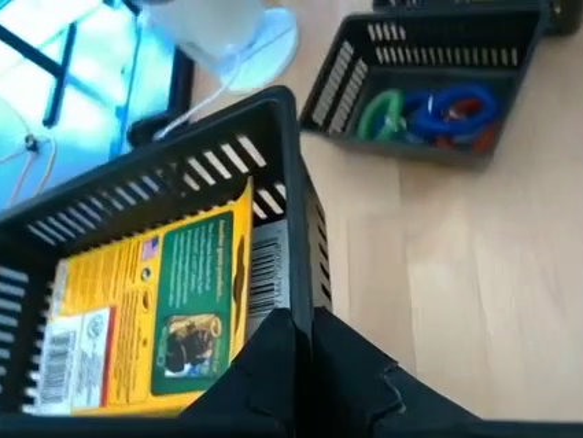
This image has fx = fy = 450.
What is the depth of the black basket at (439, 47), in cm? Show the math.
True size ≈ 14.6 cm
Edge pixels: (331, 50), (517, 88)
Size in pixels = √((517 − 331)² + (88 − 50)²) = 190 px
Depth = focal length × true size / size in pixels = 450 × 14.6 / 190 = 34.6 cm
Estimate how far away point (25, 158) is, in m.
2.712
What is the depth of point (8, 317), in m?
0.195
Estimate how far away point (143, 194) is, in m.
0.184
